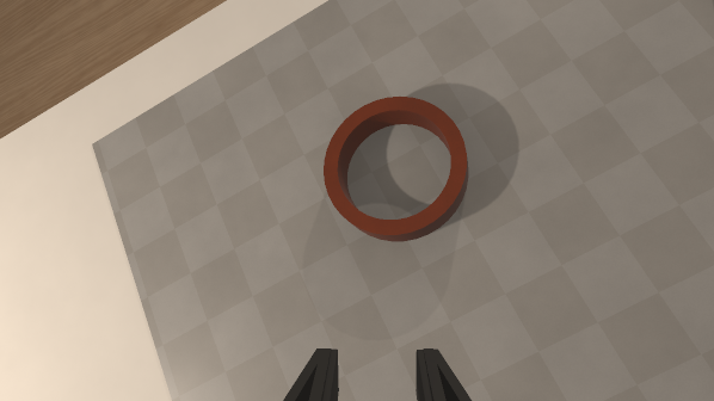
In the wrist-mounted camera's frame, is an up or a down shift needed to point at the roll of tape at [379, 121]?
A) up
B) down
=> A)
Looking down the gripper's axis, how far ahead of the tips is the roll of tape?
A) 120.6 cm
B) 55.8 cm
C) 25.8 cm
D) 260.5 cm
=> C)
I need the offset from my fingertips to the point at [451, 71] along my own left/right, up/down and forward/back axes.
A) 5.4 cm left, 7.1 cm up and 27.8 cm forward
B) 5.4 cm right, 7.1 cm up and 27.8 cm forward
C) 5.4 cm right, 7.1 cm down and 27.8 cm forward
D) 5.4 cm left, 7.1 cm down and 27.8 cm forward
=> B)
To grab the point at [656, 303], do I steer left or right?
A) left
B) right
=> B)
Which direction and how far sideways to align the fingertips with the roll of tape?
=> 0.2 cm right.
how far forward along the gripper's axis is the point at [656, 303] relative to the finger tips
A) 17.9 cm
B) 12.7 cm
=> A)
